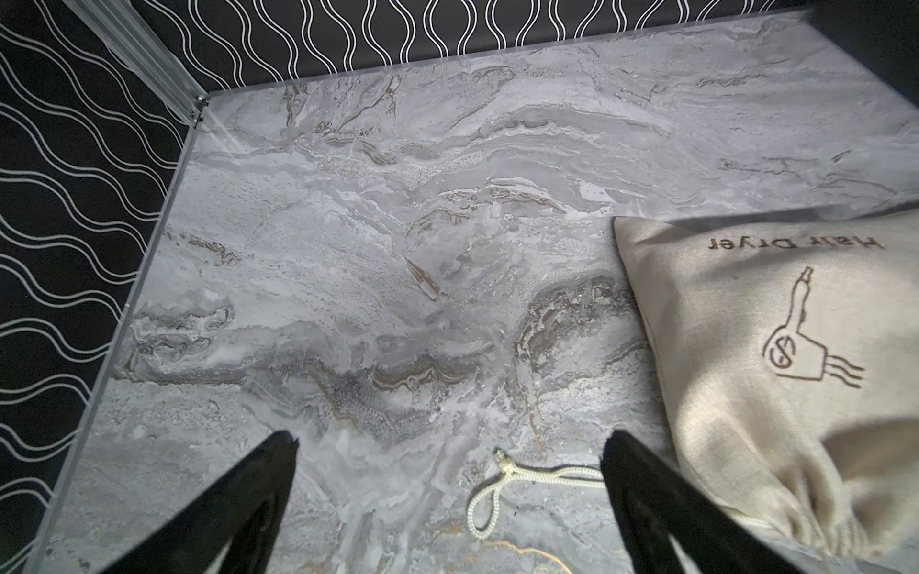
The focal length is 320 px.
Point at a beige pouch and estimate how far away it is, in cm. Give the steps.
Pixel: (780, 309)
Opposite edges: (766, 223), (774, 528)
Span in pixels = √((774 − 766)² + (528 − 223)²) = 305 px
Physical span ≈ 18.4 cm
Distance from the camera = focal length × physical span ÷ span in pixels = 320 × 18.4 ÷ 305 = 19.3 cm
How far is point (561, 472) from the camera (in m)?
0.227
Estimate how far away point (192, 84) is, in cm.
42.5
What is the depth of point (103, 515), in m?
0.247
